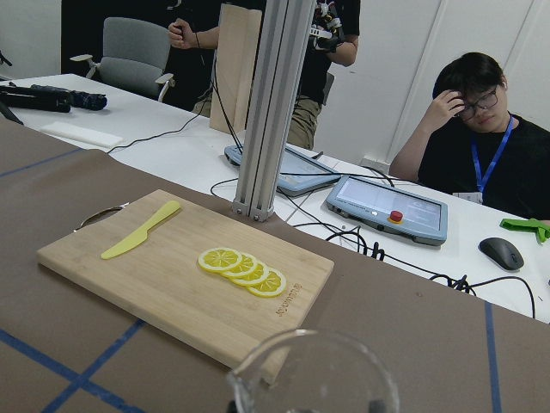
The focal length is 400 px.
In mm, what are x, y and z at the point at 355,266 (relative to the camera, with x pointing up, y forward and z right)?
(-96, 627, 125)

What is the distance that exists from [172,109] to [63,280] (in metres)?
1.109

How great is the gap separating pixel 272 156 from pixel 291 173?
18.46 inches

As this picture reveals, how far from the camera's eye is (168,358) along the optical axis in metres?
0.418

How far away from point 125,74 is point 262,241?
2.366 metres

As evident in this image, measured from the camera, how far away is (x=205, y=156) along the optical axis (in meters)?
1.164

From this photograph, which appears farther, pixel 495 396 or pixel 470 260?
pixel 470 260

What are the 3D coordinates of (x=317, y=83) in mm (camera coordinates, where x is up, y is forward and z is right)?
(518, 1698, 177)

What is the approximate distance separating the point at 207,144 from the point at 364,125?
150.7 cm

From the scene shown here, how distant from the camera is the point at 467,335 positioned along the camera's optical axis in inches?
21.13

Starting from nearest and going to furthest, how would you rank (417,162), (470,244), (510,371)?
(510,371) < (470,244) < (417,162)

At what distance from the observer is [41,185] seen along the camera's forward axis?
665mm

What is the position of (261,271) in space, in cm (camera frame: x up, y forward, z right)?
(-8.8, 53.0, -1.9)

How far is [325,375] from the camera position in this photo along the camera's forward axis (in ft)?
1.398

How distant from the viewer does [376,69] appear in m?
2.340

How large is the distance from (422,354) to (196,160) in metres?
0.816

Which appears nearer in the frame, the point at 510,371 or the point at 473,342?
the point at 510,371

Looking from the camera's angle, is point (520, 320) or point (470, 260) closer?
point (520, 320)

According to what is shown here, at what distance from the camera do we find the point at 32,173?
0.696 meters

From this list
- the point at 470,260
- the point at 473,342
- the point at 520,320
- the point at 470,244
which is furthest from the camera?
the point at 470,244

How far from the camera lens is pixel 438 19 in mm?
2123

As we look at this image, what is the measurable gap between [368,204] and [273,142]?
0.470m

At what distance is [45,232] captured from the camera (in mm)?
562
